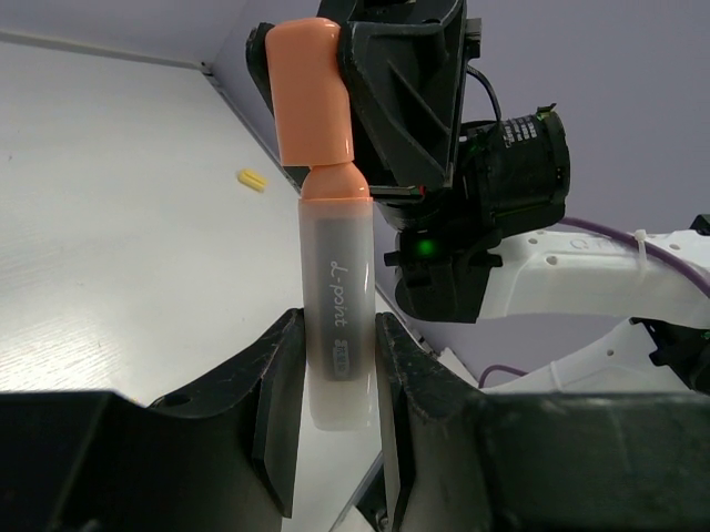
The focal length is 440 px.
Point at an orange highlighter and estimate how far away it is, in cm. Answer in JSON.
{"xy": [308, 93], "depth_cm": 12.8}
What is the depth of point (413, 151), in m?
0.17
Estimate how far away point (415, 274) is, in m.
0.30
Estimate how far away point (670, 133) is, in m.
0.57
